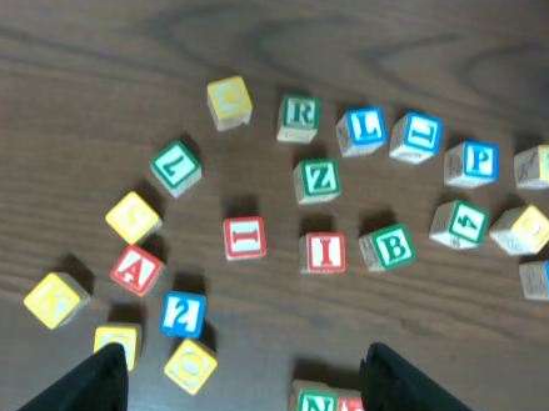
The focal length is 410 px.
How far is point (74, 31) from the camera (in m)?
0.358
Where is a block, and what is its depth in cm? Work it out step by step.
Location: (56, 299)
Opposite edges: (40, 282), (73, 315)
Size in the image = sqrt((73 - 40)^2 + (315 - 282)^2) = 47 px
Real size ≈ 3.5 cm
Depth = focal length * real size / size in the image = 410 * 3.5 / 47 = 30.5 cm
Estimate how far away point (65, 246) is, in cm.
33.2
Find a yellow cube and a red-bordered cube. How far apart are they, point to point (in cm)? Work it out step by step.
Yellow cube: pixel (134, 220), depth ≈ 31.1 cm
Red-bordered cube: pixel (136, 270), depth ≈ 30.5 cm
Difference in the image plane ≈ 3.8 cm
Depth difference = 31.1 - 30.5 = 0.6 cm
Total distance = sqrt(difference in the image plane^2 + depth difference^2) = sqrt(3.8^2 + 0.6^2) = 3.8 cm
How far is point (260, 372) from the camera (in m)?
0.331
